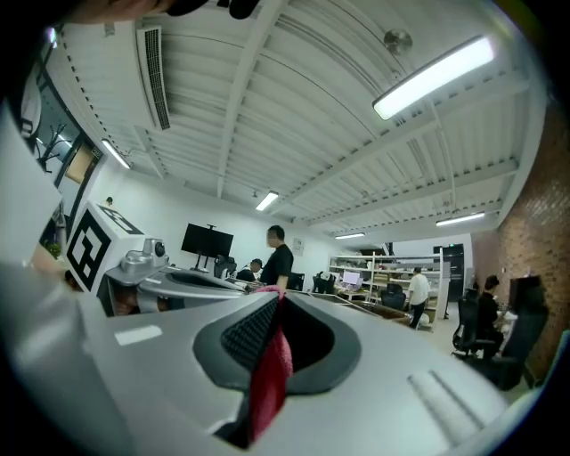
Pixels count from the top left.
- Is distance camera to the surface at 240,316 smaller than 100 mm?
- Yes.
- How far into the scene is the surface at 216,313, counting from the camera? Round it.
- Around 0.06 m.
